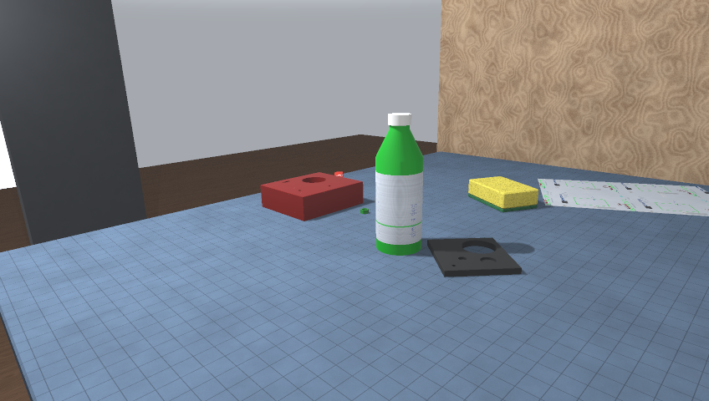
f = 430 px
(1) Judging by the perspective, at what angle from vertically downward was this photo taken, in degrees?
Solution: 74
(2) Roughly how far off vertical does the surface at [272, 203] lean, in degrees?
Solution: 0
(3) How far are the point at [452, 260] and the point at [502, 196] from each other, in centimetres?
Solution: 24.6
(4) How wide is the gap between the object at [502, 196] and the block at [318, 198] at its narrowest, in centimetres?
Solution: 20.3
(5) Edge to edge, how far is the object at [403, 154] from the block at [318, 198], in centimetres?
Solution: 15.2
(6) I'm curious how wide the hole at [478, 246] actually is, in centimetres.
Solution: 4.5
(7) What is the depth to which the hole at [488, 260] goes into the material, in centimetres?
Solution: 0.3
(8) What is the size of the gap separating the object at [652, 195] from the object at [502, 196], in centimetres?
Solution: 2.4
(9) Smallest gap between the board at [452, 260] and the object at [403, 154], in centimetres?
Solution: 0.9
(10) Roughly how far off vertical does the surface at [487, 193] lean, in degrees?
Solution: 1
